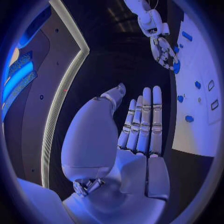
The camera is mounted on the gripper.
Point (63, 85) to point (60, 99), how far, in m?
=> 0.279
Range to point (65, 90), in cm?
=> 114.5
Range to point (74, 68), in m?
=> 1.301
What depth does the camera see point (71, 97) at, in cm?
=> 102.4
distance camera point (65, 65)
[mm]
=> 1116
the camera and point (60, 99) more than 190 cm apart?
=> no
